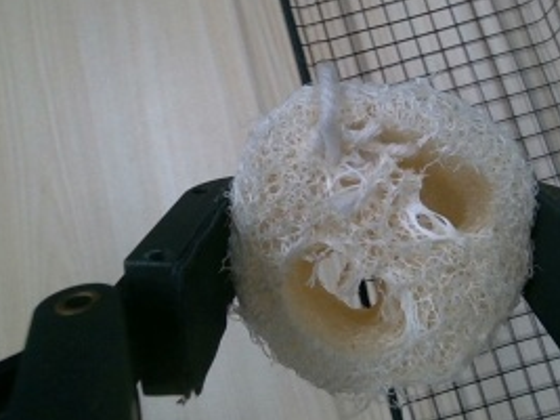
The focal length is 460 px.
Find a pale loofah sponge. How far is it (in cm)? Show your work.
Position in the image: (384, 183)
Opposite edges: (356, 391), (401, 85)
Span in the image = √((401 - 356)² + (391 - 85)²) = 309 px
True span ≈ 4.9 cm
Depth = focal length × true span / span in the image = 460 × 4.9 / 309 = 7.3 cm
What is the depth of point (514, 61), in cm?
26.8
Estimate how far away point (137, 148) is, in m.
0.275
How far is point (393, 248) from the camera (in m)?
0.071
